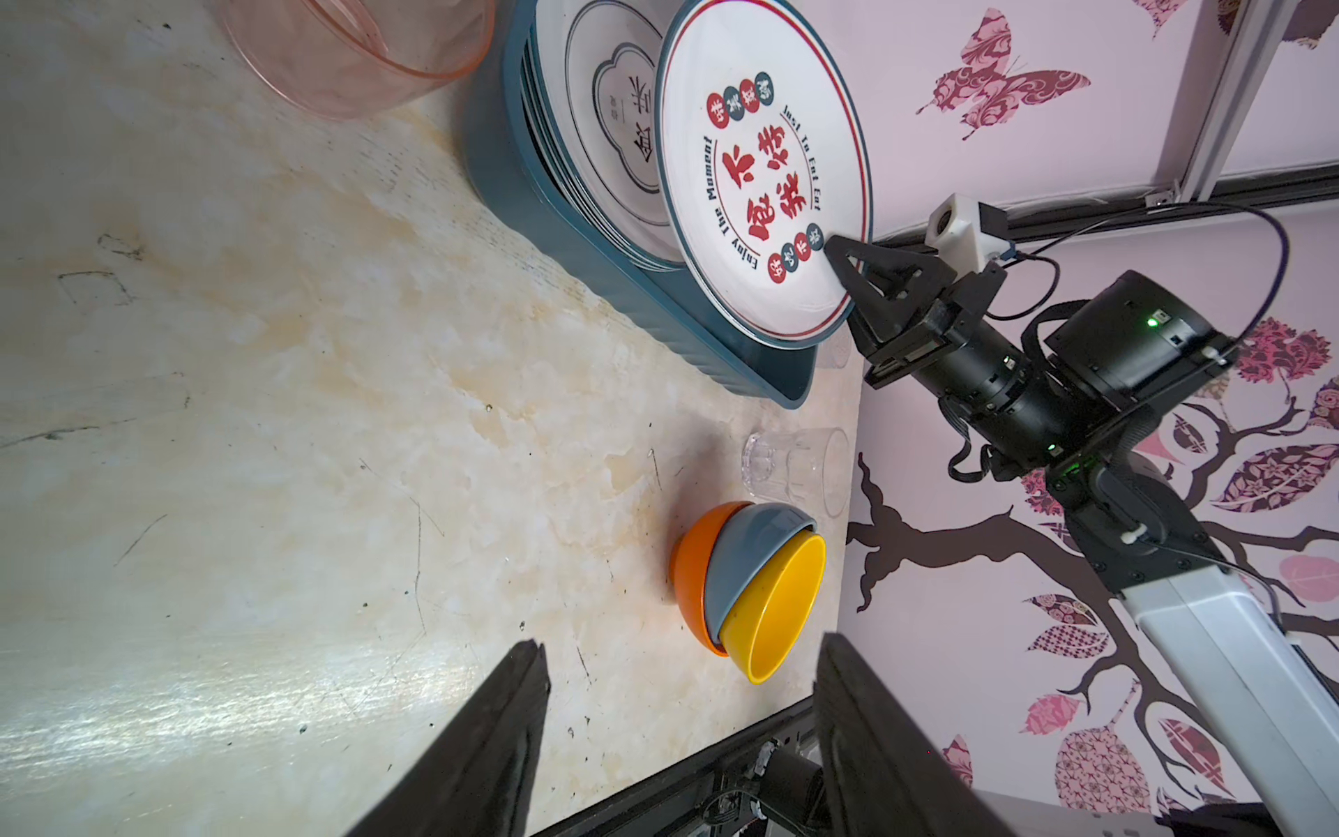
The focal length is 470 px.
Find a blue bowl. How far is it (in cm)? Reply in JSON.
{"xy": [764, 524], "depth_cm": 34.3}
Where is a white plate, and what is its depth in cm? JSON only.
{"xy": [764, 167], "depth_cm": 30.2}
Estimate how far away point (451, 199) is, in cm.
24.3
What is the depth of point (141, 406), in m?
0.16
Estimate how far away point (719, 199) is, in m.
0.28
